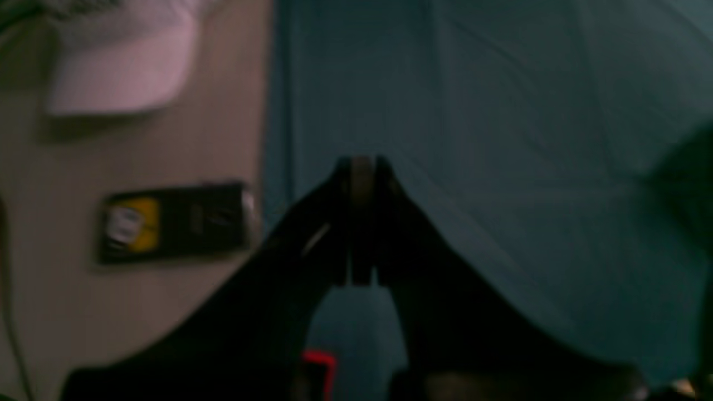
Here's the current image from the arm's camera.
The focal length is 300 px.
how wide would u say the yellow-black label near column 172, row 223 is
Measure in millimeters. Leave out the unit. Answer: 65
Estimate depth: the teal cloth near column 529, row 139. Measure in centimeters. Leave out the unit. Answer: 26.9
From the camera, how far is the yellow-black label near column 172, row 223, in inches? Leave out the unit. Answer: 10.8
